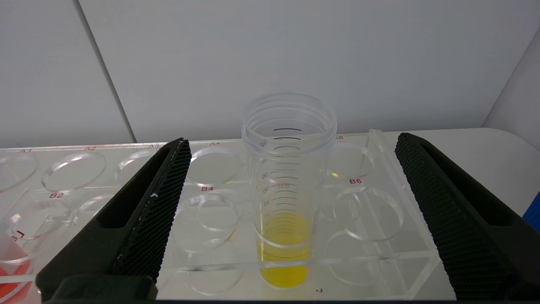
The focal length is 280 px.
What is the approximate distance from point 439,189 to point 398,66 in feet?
0.70

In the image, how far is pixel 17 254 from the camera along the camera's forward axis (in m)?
0.14

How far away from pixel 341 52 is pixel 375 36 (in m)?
0.03

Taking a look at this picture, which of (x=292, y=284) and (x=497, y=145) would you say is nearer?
(x=292, y=284)

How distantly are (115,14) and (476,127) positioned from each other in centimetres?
38.6

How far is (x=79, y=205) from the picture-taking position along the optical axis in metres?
0.17

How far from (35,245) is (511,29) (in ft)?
1.31

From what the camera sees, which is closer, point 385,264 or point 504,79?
point 385,264

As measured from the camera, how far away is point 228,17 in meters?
0.23

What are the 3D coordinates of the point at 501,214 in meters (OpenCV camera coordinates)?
(0.066, 0.017, 0.078)

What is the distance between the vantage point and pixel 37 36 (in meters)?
0.22

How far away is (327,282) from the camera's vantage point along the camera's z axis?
6.32 inches

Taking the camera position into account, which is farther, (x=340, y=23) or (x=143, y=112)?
(x=143, y=112)

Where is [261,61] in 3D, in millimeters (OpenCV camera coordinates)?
(-9, -87, 252)

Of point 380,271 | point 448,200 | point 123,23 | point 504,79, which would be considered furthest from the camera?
point 504,79

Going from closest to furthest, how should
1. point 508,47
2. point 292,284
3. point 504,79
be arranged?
1. point 292,284
2. point 508,47
3. point 504,79

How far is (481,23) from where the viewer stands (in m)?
0.25

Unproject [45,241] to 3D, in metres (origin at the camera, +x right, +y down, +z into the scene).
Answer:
(-0.125, 0.047, 0.150)

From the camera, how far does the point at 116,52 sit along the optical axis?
238 millimetres

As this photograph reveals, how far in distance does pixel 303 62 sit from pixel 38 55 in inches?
9.11

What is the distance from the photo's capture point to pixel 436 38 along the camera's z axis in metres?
0.25

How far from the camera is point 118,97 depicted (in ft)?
0.86

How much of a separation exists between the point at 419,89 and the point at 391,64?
0.152ft
